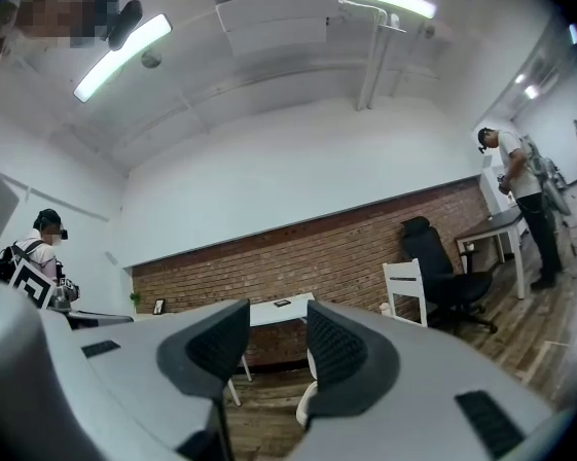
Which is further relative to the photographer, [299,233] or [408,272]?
[299,233]

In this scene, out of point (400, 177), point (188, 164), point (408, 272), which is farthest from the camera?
point (188, 164)

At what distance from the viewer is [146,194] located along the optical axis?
65.85 inches

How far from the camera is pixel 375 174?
1.484 metres

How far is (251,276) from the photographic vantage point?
58.33 inches

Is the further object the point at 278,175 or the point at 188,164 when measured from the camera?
the point at 188,164

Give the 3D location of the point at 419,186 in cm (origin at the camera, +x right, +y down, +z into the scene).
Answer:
(146.2, -47.3, 141.9)

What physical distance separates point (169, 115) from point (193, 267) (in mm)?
1979

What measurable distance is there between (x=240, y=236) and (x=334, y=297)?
3.531ft

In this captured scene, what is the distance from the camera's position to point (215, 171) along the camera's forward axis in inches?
64.60

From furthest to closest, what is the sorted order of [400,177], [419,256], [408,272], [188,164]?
[188,164] → [400,177] → [419,256] → [408,272]

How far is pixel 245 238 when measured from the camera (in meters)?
1.577

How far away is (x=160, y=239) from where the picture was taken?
1.505 metres

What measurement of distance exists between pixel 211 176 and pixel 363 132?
1923 mm

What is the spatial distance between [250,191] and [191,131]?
1424 mm

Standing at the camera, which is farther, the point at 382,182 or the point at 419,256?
the point at 382,182

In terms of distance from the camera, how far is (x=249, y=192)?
60.71 inches

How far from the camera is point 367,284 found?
54.27 inches

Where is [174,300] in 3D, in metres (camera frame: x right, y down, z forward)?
(-1.314, 0.836, 1.454)

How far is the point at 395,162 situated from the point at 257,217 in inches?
65.37

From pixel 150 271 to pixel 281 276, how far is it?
67.69 inches

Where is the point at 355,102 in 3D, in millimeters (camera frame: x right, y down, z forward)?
(995, -1832, 1759)

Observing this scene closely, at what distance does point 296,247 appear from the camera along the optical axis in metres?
1.518
